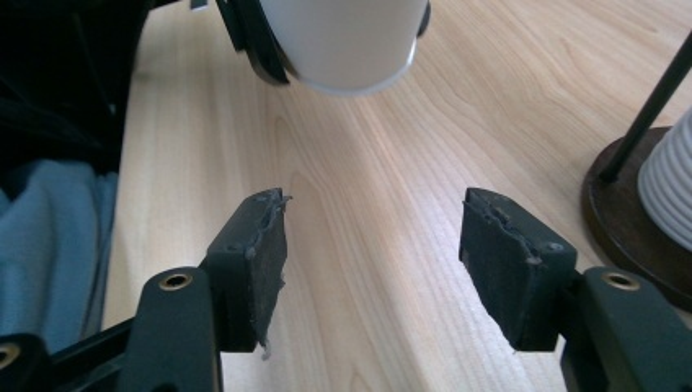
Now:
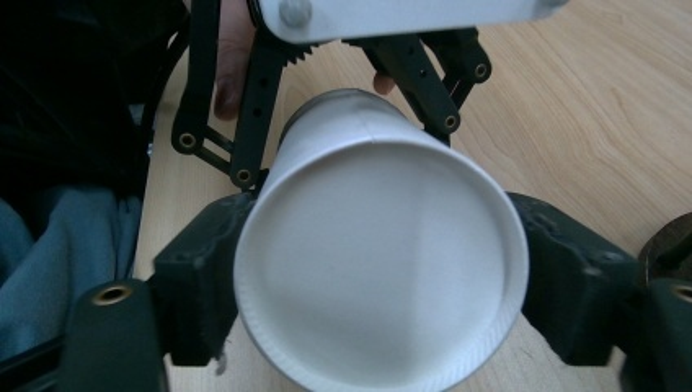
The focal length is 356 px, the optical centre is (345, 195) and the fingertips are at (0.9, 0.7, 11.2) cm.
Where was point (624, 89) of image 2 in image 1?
[571, 38]
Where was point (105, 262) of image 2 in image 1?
[87, 221]
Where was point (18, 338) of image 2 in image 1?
[5, 276]
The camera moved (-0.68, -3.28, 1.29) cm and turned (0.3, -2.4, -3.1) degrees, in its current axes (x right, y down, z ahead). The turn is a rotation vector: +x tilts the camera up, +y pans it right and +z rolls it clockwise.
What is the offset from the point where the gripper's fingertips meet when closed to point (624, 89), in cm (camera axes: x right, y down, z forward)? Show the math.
Same point in image 1: (571, 38)
Lens distortion: small
With the camera's turn undone = (571, 38) rotated by (-0.3, 2.4, 3.1) degrees = (600, 49)
Disparity in y = 49 - 89 = -40 px
Pixels from centre = 49 - 195 = -146 px
Depth = (focal length × move down - pixels from centre × move ahead) / disparity = (356 × (-3.28) - (-146) × 1.29) / (-40) = (-1167.68 - (-188.34)) / (-40) = -979.34 / (-40) = 24.5 cm
Right of the camera ≈ 19.4 cm
Down from the camera ≈ -7.5 cm
From the fingertips = (right, down, depth) - fingertips = (19.4, -7.5, 24.5) - (0.9, 0.7, 11.2) = (18.5, -8.2, 13.3) cm
Between the fingers? no
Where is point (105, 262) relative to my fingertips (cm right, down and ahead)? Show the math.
Same point in image 1: (87, 221)
Lens distortion: small
With the camera's turn undone = (87, 221) rotated by (-0.3, 2.4, 3.1) degrees = (108, 209)
Disparity in y = 209 - 262 = -53 px
Pixels from centre = 209 - 195 = 14 px
Depth = (focal length × move down - pixels from centre × move ahead) / disparity = (356 × (-3.28) - 14 × 1.29) / (-53) = (-1167.68 - 18.06) / (-53) = -1185.74 / (-53) = 22.4 cm
Right of the camera = (x - centre x) × depth / focal length = (105 - 345) × 22.4 / 356 = -15.1 cm
Down from the camera = (y - centre y) × depth / focal length = (262 - 195) × 22.4 / 356 = 4.2 cm
From the fingertips = (right, down, depth) - fingertips = (-15.1, 4.2, 22.4) - (0.9, 0.7, 11.2) = (-16.0, 3.5, 11.2) cm
Between the fingers? no
